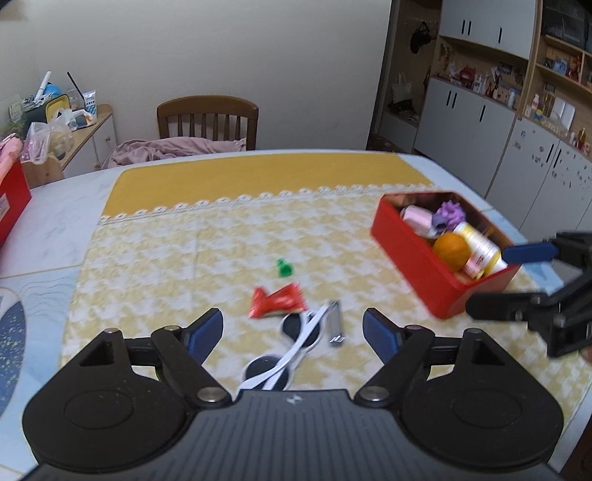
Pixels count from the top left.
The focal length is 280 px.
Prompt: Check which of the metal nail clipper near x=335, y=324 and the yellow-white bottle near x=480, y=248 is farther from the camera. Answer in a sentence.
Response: Seen from the camera, of the metal nail clipper near x=335, y=324 and the yellow-white bottle near x=480, y=248 the further one is the yellow-white bottle.

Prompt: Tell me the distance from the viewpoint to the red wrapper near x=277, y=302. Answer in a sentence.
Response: The depth of the red wrapper near x=277, y=302 is 28 centimeters.

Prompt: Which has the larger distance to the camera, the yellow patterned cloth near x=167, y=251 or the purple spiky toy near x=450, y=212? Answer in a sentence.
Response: Between the yellow patterned cloth near x=167, y=251 and the purple spiky toy near x=450, y=212, the greater distance from the camera belongs to the purple spiky toy.

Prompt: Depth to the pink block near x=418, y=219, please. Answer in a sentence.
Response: Relative to the camera, the pink block near x=418, y=219 sits at a depth of 38 centimeters.

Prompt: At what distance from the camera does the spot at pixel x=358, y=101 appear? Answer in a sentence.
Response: Measured from the camera, the spot at pixel x=358, y=101 is 128 centimeters away.

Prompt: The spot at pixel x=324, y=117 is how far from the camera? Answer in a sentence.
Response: The spot at pixel x=324, y=117 appears at a camera distance of 129 centimeters.

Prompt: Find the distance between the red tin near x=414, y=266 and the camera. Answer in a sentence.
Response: Along the camera's viewing axis, the red tin near x=414, y=266 is 32 centimeters out.

